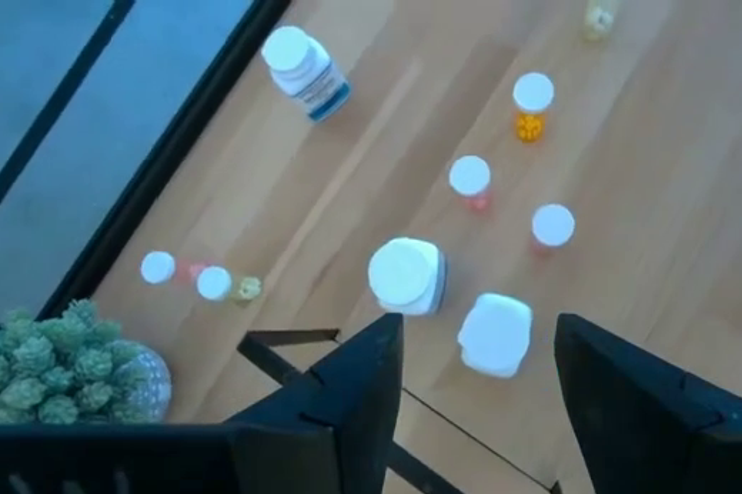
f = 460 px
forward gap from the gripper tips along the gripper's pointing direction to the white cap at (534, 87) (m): 0.24
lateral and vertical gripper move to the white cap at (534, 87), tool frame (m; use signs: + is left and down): (-0.06, -0.06)
